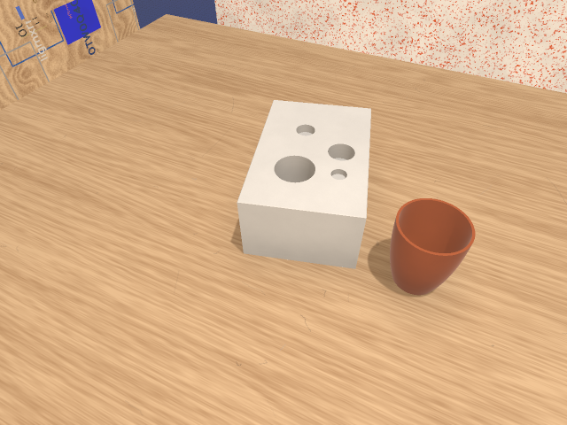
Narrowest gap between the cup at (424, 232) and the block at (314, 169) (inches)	0.8
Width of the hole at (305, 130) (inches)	0.7
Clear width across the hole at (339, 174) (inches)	0.5
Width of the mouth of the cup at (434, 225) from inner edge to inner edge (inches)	2.0
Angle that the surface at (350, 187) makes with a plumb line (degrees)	90
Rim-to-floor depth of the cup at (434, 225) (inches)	2.5
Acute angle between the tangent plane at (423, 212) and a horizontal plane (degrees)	88
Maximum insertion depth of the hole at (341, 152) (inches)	0.6
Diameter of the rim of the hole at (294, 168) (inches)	1.4
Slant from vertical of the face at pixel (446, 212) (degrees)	1
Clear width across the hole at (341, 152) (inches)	0.9
